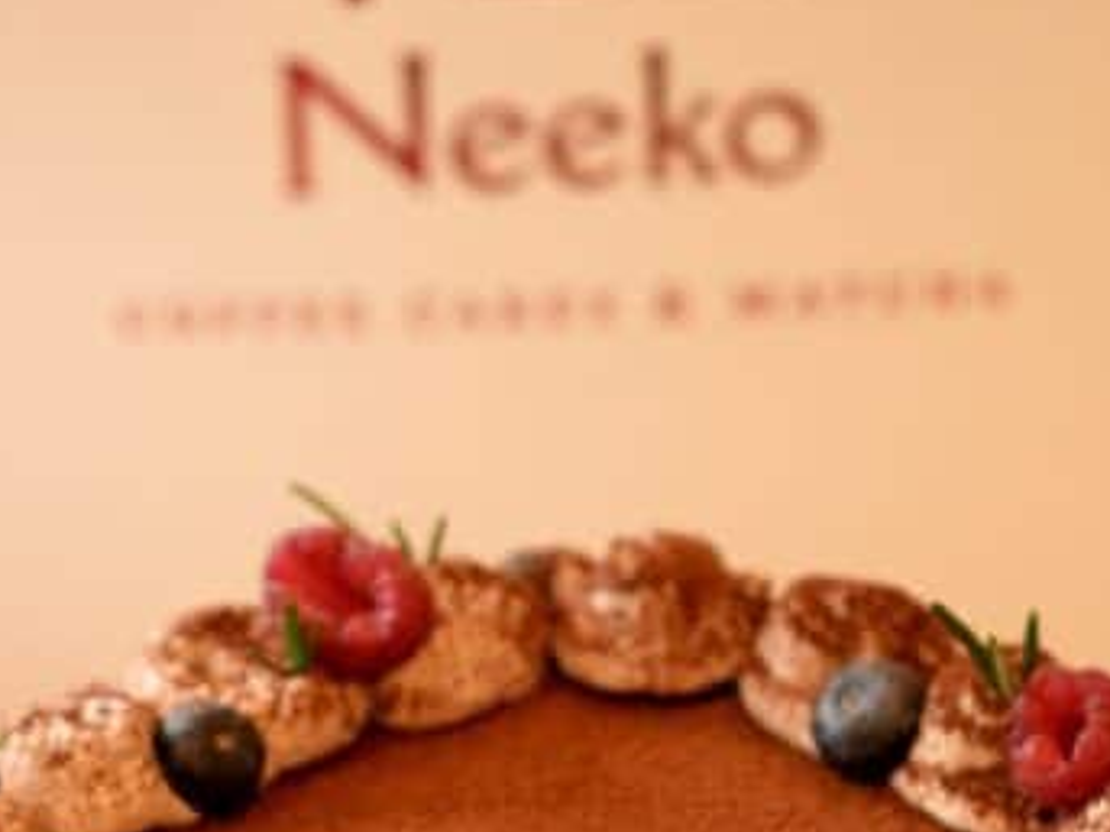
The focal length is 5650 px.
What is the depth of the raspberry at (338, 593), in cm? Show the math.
Edge pixels: (264, 603), (434, 603)
Physical span ~ 2.2 cm
Apparent span = 434 - 264 = 170 px
Distance from the camera = focal length * physical span / apparent span = 5650 * 2.2 / 170 = 73.1 cm
